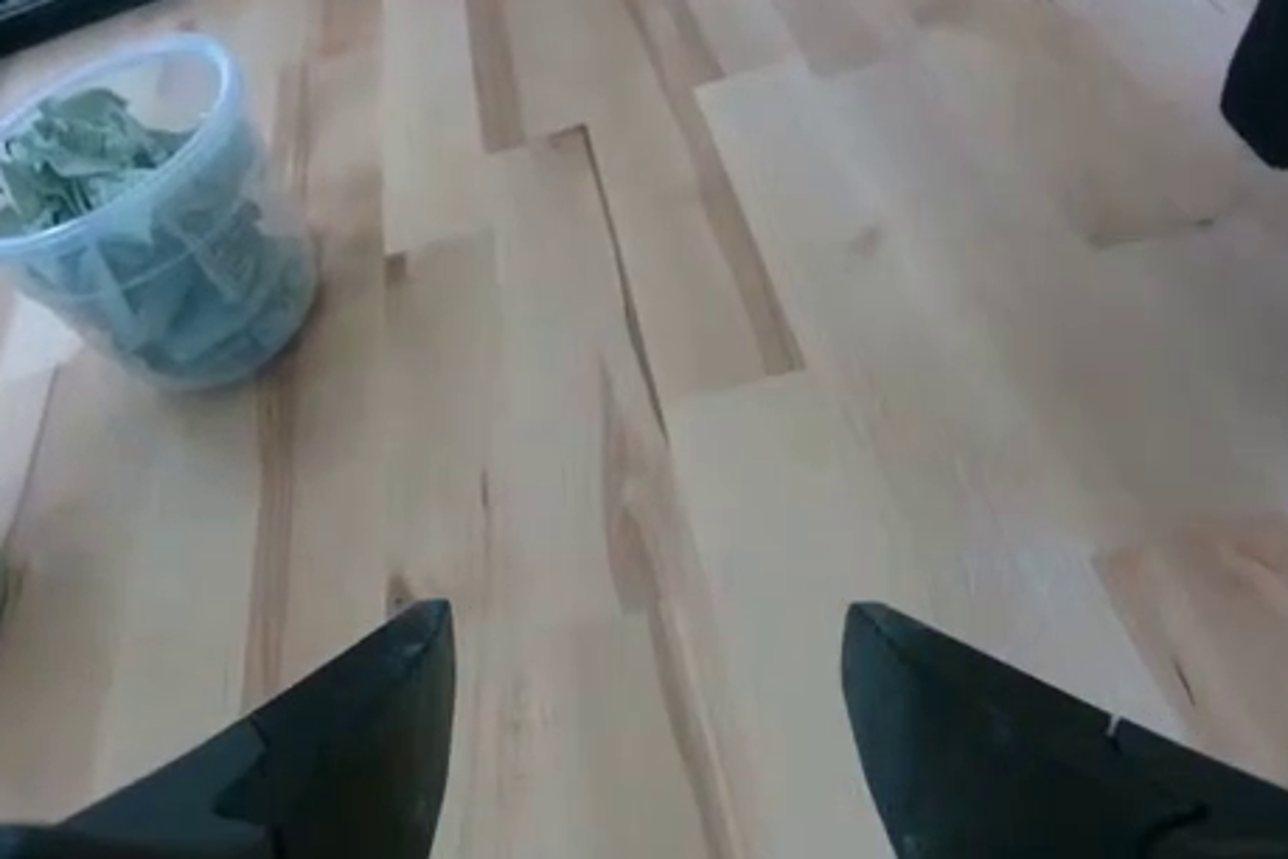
| the cup est. width | 11.1 cm |
| sensor-to-cup distance | 25.1 cm |
